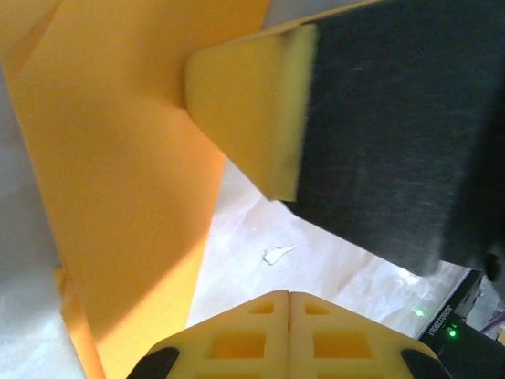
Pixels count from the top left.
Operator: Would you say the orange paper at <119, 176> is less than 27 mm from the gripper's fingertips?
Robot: No
